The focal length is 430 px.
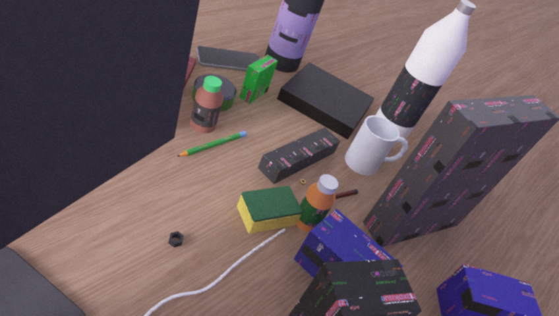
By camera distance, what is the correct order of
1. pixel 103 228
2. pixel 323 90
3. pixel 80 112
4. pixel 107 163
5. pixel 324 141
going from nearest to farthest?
pixel 80 112, pixel 107 163, pixel 103 228, pixel 324 141, pixel 323 90

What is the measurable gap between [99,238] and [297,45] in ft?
2.012

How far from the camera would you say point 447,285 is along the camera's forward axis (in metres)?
0.676

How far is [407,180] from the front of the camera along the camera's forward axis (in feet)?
2.164

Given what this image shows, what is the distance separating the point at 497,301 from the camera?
62.0cm

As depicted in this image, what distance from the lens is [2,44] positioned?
292mm

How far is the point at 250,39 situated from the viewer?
1.098 m

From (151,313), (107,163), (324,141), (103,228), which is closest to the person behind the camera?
(107,163)

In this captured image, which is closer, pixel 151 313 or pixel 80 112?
pixel 80 112

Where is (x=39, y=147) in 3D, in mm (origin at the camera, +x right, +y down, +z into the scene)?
(-210, -9, 378)

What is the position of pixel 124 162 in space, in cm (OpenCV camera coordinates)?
(-18.4, 0.5, 51.4)

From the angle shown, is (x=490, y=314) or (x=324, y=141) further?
(x=324, y=141)

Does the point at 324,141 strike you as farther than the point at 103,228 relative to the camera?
Yes

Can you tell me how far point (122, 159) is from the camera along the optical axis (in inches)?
19.91

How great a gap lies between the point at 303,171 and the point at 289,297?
263mm

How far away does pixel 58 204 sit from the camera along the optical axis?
451 millimetres

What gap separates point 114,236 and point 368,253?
0.356 m

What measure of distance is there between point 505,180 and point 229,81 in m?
0.665

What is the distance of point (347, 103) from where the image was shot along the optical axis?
3.149ft

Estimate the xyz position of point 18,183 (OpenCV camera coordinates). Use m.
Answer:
(-0.230, 0.022, 0.382)

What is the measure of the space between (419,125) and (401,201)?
0.430 m

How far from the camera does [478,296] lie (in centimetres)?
61.7

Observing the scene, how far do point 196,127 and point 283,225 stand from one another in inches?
9.87
